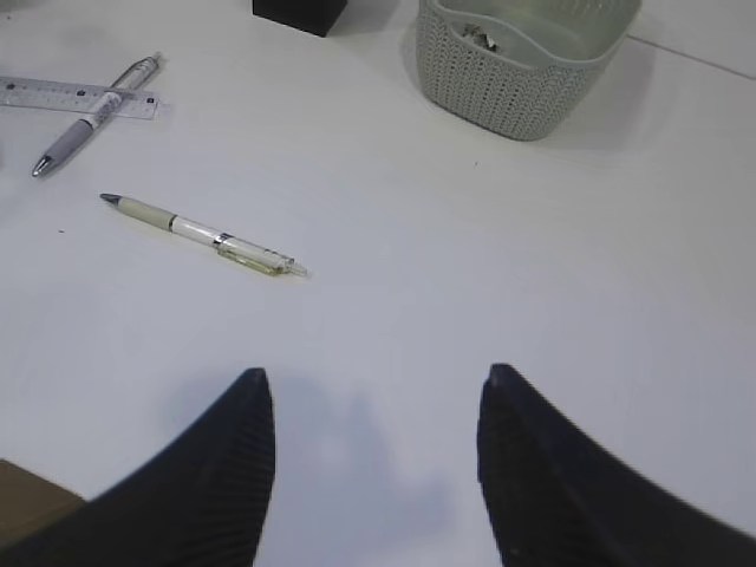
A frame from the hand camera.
quick check: the basket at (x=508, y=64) left or right of the tool tip
Answer in a sentence.
Answer:
Relative to the end effector, the basket falls on the right.
How far should I advance the hand so its fingertips are level with the basket? Measure in millimetres. Answer in a sentence.
Answer:
Counting only the direction the gripper points, the basket is ahead of the jaw tips by 337 mm.
